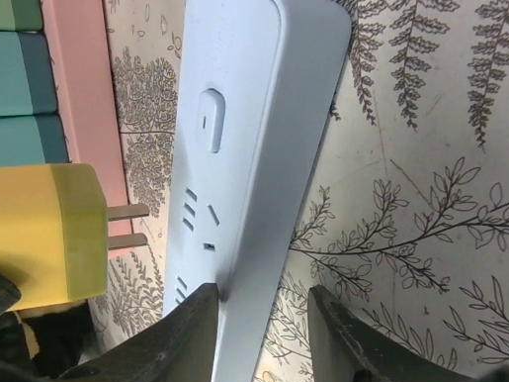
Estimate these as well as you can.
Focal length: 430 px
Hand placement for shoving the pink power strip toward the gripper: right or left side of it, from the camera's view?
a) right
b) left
b) left
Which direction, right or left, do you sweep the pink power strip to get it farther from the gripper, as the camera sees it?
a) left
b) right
a) left
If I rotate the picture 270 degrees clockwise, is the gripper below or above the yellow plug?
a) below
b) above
b) above
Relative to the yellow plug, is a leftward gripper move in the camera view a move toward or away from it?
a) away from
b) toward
b) toward
